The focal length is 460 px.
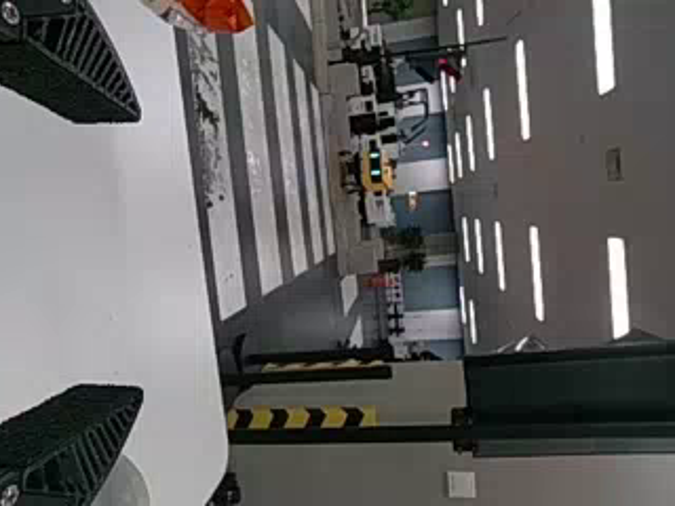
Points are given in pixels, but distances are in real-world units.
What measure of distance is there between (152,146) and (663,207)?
354.4 cm

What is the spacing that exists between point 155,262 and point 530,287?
6768 mm

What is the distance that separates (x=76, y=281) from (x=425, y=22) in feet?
42.180

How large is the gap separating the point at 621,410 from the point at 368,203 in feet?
25.679

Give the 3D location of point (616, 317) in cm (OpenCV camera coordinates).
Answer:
(231.0, 53.4, 391.6)

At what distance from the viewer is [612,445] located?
4.718ft

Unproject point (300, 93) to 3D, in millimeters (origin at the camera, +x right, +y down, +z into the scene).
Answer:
(-414, -1765, 5044)

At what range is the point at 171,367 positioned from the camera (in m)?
0.511

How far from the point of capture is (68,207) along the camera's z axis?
37.0 cm

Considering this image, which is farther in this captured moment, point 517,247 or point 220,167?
point 517,247

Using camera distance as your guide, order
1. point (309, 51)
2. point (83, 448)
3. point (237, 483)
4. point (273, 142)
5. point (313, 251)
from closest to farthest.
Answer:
point (83, 448), point (237, 483), point (273, 142), point (313, 251), point (309, 51)

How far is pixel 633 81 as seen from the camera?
336.0cm

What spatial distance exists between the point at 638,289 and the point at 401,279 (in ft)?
26.383

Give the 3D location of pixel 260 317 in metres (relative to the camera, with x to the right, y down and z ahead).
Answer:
(-0.531, 0.441, 3.119)

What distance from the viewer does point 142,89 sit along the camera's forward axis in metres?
0.496

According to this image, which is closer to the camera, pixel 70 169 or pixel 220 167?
pixel 70 169

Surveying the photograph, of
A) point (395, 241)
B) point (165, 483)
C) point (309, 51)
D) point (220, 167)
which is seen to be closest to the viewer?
point (165, 483)

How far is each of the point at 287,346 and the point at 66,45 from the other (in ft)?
12.016

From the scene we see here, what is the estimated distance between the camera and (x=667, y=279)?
3157mm

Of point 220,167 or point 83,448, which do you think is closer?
point 83,448

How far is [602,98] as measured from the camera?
3880 millimetres

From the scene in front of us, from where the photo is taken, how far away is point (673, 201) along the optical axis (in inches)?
119.26

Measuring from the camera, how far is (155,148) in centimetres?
51.5
